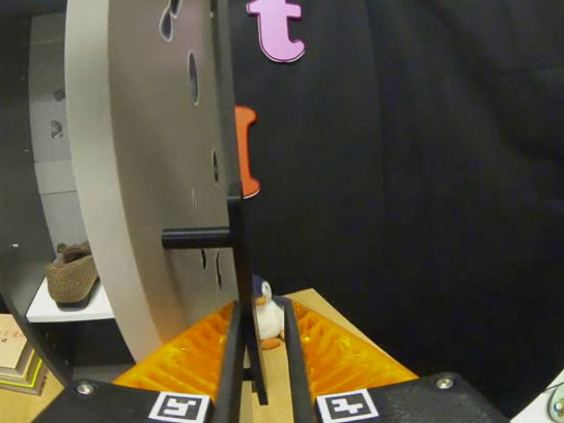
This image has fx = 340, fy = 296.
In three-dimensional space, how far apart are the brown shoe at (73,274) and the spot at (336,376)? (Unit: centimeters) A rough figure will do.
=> My estimate is 45 cm.
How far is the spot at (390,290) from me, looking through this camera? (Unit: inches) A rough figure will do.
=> 51 in.
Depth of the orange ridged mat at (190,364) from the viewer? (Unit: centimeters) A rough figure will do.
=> Roughly 10 cm from the viewpoint.
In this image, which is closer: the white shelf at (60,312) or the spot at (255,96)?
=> That would be the white shelf at (60,312).
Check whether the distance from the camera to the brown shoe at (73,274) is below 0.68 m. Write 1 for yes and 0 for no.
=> 1
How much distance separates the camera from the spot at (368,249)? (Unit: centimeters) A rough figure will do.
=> About 125 cm from the camera.
